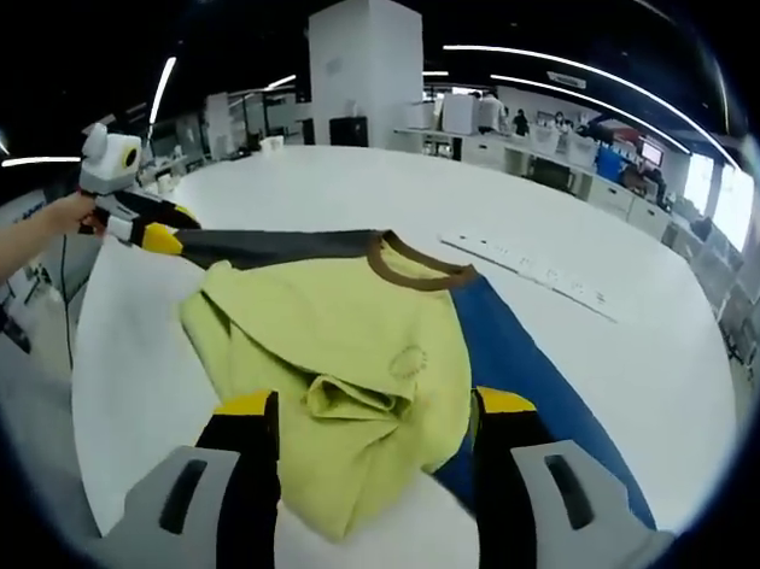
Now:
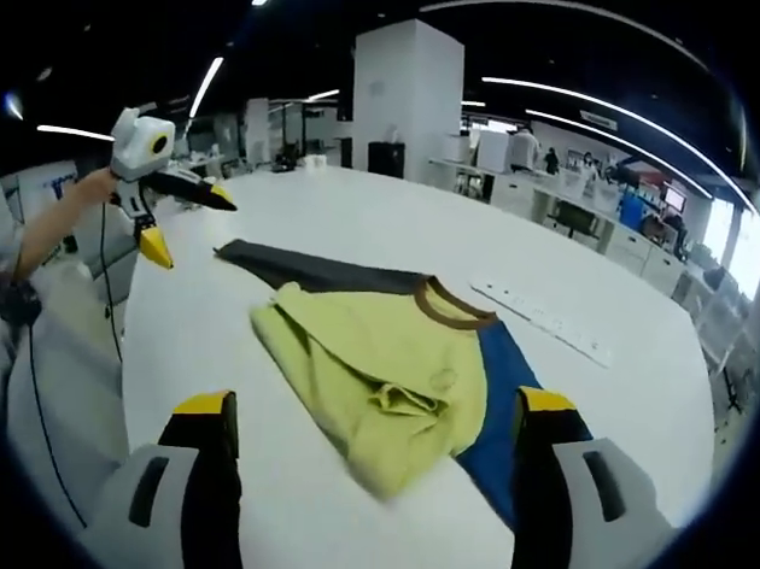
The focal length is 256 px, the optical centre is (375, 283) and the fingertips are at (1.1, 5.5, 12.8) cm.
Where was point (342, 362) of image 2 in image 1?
[267, 351]
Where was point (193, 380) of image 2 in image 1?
[124, 393]
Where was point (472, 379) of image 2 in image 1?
[448, 356]
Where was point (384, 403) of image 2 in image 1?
[314, 404]
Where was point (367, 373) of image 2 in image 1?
[295, 363]
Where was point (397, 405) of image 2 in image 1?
[336, 407]
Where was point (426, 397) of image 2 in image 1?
[377, 392]
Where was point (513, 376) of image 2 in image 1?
[503, 345]
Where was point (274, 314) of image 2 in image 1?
[201, 302]
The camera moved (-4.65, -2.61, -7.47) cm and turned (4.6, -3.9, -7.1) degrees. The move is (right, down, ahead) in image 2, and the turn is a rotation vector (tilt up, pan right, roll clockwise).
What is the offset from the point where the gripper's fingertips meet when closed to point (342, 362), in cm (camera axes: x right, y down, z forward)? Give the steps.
In image 1: (267, 351)
Lens distortion: too large to triangulate
Depth by eye ≈ 27.3 cm
Right of the camera ≈ -3.7 cm
Down from the camera ≈ 8.8 cm
From the fingertips = (right, down, depth) - fingertips = (-3.7, 8.8, 27.3) - (1.1, 5.5, 12.8) = (-4.8, 3.3, 14.5) cm
Between the fingers? no
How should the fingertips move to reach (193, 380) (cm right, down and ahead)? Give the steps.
In image 1: (124, 393)
Lens distortion: too large to triangulate
Depth by eye ≈ 23.8 cm
Right of the camera ≈ -22.2 cm
Down from the camera ≈ 11.9 cm
From the fingertips = (right, down, depth) - fingertips = (-22.2, 11.9, 23.8) - (1.1, 5.5, 12.8) = (-23.3, 6.4, 11.0) cm
Between the fingers? no
